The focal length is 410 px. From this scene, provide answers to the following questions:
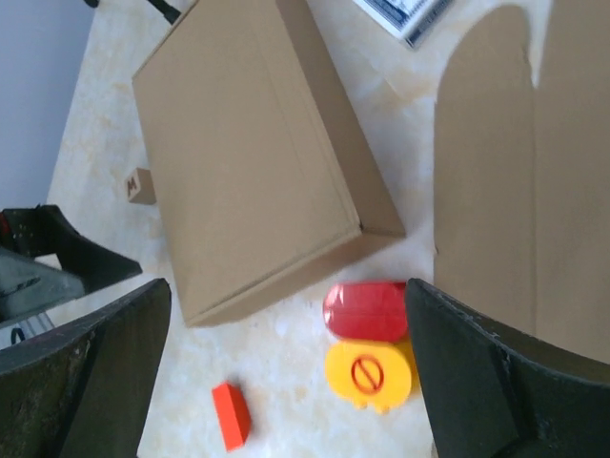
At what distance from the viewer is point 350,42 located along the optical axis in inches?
13.02

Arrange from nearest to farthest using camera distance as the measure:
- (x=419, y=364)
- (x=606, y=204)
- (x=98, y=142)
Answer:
1. (x=419, y=364)
2. (x=606, y=204)
3. (x=98, y=142)

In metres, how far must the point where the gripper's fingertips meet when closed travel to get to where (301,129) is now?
0.15

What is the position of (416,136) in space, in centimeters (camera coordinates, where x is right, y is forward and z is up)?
(7.8, 29.0, 6.4)

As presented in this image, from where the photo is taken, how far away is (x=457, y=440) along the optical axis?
10.1 centimetres

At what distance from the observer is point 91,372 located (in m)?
0.09

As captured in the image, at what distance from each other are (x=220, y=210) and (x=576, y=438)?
28.1 cm

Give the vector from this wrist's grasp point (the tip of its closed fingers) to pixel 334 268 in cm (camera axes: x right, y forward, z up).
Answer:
(2.8, 15.9, -0.8)

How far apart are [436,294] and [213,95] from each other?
0.27 meters

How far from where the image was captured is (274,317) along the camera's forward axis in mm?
355

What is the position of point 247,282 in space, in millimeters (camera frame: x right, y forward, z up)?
(-41, 293, -38)

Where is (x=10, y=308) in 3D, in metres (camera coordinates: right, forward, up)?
(-0.223, 0.304, -0.060)

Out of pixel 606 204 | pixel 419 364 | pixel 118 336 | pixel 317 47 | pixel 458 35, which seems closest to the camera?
pixel 118 336

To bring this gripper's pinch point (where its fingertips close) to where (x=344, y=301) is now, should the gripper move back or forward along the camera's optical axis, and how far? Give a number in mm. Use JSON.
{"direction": "forward", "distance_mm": 128}

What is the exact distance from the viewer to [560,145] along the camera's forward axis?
235mm

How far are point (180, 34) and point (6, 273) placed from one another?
247 millimetres

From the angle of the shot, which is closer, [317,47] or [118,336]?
[118,336]

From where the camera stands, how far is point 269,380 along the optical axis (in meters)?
0.35

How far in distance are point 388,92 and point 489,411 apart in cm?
26.2

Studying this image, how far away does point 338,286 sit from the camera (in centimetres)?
28.0

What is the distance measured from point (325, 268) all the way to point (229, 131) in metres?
0.13

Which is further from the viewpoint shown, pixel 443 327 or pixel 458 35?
pixel 458 35

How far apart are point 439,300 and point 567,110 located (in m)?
0.18

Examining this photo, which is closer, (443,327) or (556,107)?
(443,327)

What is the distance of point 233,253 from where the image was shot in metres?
0.30

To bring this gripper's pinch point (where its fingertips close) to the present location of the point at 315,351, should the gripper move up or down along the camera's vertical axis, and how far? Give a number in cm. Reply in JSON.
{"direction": "down", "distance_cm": 7.6}

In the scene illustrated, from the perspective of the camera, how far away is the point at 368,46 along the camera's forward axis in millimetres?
320
